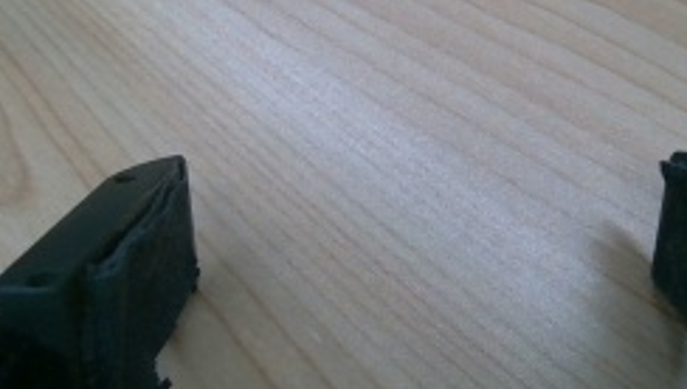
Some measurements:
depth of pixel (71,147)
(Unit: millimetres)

I'd estimate 118mm.

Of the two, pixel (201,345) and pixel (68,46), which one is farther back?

Farther: pixel (68,46)

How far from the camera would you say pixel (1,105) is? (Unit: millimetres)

About 123mm from the camera.

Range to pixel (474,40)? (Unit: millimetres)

I'd estimate 125mm.

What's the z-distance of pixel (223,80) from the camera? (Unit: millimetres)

About 123mm from the camera.

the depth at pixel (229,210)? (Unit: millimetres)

Depth: 112mm.

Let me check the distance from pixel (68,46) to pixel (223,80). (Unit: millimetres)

About 35mm apart.

